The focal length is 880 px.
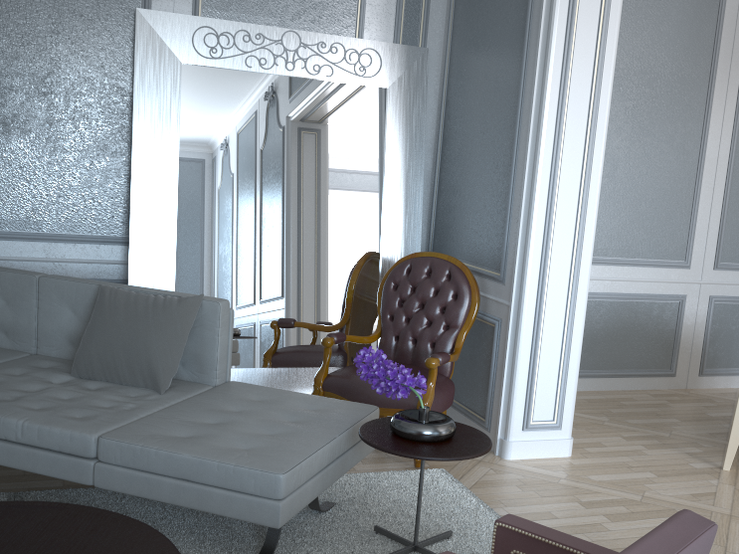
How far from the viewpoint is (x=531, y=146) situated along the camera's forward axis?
11.9 feet

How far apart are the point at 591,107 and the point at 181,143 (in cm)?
180

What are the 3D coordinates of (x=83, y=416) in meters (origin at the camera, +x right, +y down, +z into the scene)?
(-0.89, 0.43, 2.74)

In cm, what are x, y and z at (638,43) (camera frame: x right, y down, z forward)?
(148, -129, 486)

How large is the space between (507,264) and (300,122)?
121 cm

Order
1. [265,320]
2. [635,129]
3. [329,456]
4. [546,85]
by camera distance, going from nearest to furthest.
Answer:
[329,456] < [546,85] < [265,320] < [635,129]

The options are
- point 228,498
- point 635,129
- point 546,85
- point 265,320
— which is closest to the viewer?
point 228,498

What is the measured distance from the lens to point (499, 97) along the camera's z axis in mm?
3899

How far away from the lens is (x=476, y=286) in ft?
12.8

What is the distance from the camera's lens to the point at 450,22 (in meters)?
4.38

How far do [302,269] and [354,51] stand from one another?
1072 mm

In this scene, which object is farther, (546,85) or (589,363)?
(589,363)

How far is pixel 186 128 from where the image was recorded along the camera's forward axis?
400 cm

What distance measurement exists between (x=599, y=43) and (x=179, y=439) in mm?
2310

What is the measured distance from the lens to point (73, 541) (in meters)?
2.16

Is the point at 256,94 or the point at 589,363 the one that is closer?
the point at 256,94

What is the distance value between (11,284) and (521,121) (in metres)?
2.16

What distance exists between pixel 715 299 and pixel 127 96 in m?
3.57

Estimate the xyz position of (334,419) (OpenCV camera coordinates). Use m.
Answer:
(-0.11, 0.47, 2.90)

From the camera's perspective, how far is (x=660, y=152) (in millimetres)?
5023

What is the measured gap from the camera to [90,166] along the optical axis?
13.0ft

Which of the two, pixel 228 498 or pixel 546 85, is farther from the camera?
pixel 546 85

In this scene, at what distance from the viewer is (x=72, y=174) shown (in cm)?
395
